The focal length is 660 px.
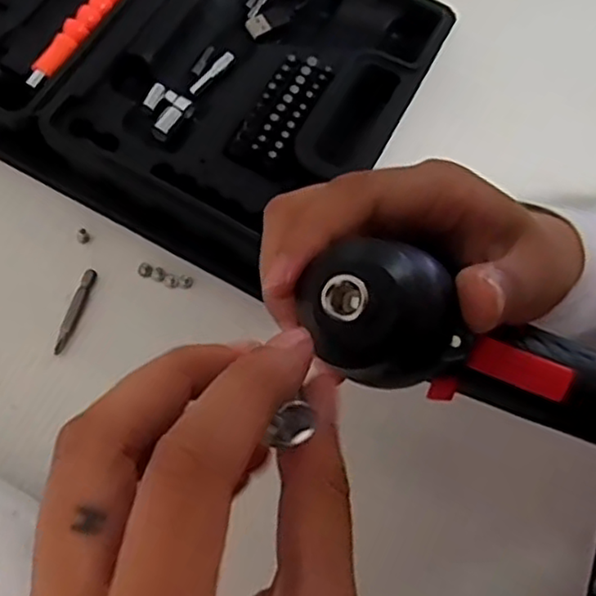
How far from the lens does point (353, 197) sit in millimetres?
192

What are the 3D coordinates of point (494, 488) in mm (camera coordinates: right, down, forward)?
(94, 93, 339)

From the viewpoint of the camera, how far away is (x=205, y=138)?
35.5 centimetres

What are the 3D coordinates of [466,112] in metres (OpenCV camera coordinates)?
(0.205, -0.232, 0.833)

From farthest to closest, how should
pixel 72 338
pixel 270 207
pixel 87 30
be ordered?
pixel 87 30 → pixel 72 338 → pixel 270 207

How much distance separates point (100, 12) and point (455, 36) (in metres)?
0.48

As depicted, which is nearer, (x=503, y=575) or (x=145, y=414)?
(x=145, y=414)

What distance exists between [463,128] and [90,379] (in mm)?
672

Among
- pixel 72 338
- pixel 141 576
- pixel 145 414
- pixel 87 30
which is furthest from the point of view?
pixel 87 30

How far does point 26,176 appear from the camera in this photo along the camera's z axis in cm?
35.6

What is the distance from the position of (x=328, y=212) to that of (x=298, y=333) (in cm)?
5.2

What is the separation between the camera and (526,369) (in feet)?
0.78

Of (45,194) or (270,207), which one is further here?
(45,194)

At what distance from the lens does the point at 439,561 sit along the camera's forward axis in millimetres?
334

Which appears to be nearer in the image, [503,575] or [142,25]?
[503,575]

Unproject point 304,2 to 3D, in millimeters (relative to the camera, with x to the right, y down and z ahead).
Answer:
(3, -188, 411)

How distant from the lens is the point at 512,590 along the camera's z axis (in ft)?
1.07

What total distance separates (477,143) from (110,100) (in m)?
0.62

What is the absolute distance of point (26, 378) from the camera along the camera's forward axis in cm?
31.5

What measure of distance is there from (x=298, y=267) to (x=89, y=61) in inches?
9.59

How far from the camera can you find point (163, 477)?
11.9 centimetres

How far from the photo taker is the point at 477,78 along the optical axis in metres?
0.78

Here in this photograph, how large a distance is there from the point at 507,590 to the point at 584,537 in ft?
0.14
